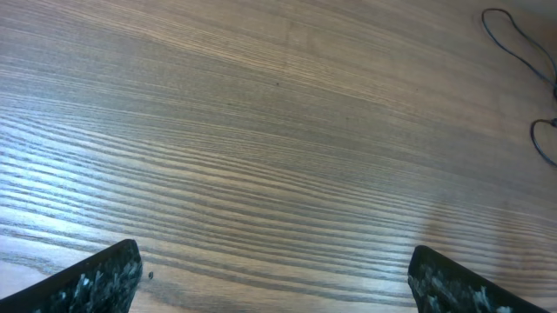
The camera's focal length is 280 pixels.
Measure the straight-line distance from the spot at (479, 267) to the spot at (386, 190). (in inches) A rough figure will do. approximately 6 in
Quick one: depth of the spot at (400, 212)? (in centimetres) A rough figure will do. approximately 33 cm
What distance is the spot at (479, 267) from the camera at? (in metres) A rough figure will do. approximately 0.33 m
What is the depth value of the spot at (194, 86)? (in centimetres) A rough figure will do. approximately 30 cm
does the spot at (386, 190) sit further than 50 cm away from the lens nope
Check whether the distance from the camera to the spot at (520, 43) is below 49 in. yep
